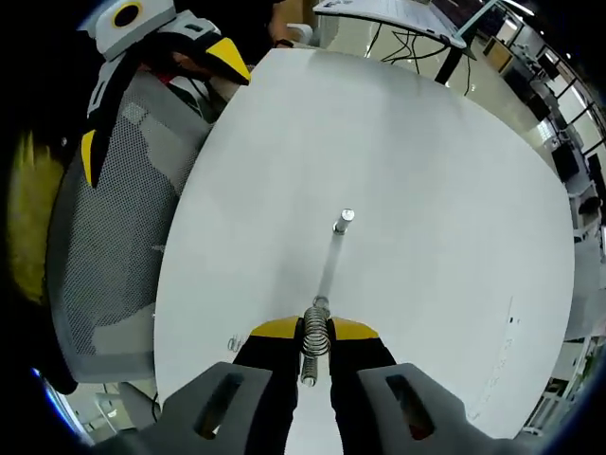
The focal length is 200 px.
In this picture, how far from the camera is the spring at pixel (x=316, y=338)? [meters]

0.097

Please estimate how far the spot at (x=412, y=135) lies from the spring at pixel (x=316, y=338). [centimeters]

30.7

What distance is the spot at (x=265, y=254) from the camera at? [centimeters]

22.4

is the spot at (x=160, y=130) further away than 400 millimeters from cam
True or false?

False.

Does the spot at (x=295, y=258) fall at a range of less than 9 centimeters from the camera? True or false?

False.

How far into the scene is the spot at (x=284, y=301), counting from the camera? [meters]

0.213

